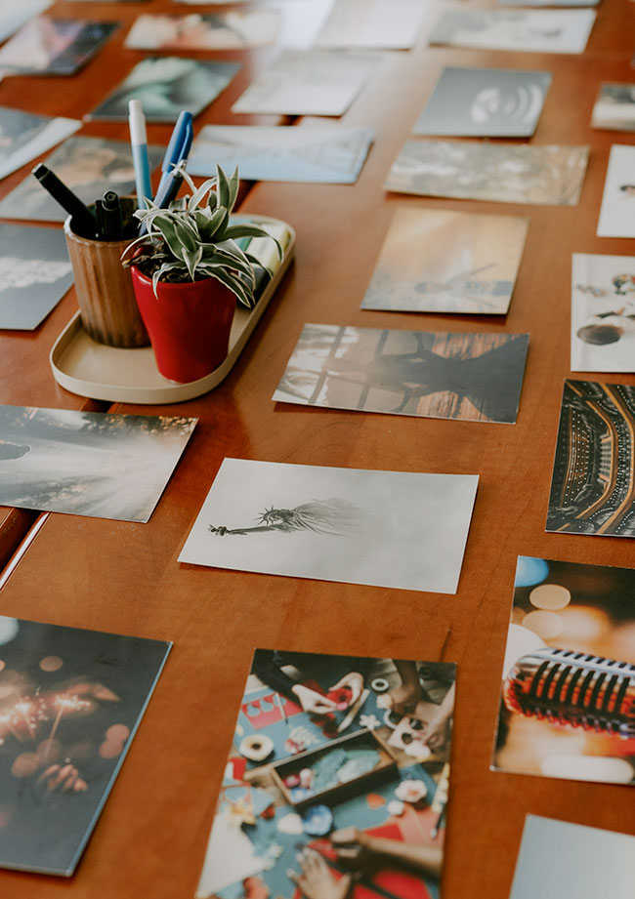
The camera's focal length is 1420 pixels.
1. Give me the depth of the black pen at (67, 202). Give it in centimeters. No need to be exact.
approx. 95cm
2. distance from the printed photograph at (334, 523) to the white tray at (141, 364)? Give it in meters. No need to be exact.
approx. 0.21m
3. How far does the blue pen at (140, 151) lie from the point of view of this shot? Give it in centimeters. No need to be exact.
approx. 97cm
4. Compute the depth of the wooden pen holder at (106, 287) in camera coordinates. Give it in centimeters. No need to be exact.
approx. 97cm
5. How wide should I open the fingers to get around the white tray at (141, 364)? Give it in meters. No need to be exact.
approx. 0.09m
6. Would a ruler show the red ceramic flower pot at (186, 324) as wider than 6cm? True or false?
true
